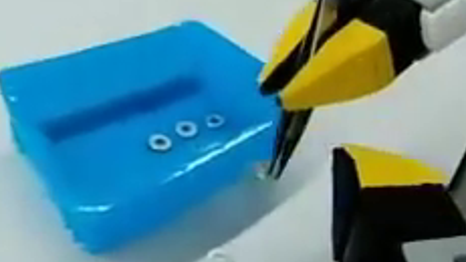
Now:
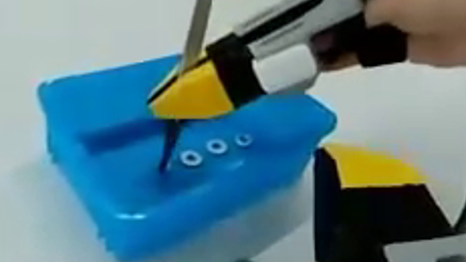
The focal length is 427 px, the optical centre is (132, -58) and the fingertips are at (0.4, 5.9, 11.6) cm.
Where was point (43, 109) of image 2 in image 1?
[4, 99]
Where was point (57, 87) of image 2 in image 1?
[17, 75]
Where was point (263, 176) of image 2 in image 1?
[235, 159]
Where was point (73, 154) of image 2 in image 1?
[37, 143]
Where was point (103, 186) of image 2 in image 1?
[67, 176]
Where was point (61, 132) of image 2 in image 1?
[23, 121]
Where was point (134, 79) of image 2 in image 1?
[95, 63]
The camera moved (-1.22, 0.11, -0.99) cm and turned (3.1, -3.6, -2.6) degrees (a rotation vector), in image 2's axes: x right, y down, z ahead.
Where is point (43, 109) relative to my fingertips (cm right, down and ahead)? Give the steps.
Same point in image 1: (4, 99)
Lens distortion: too large to triangulate
Depth: about 23.9 cm
Right of the camera: about -5.4 cm
Down from the camera: about 10.1 cm
From the fingertips = (right, down, depth) - fingertips = (-5.4, 10.1, 23.9) - (0.4, 5.9, 11.6) = (-5.8, 4.2, 12.3) cm
If I closed now, would that point be between the fingertips? no
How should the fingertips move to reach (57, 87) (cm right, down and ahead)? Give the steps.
Same point in image 1: (17, 75)
Lens distortion: too large to triangulate
Depth: about 26.2 cm
Right of the camera: about -4.9 cm
Down from the camera: about 9.4 cm
From the fingertips = (right, down, depth) - fingertips = (-4.9, 9.4, 26.2) - (0.4, 5.9, 11.6) = (-5.3, 3.5, 14.6) cm
If I closed now, would that point be between the fingertips? no
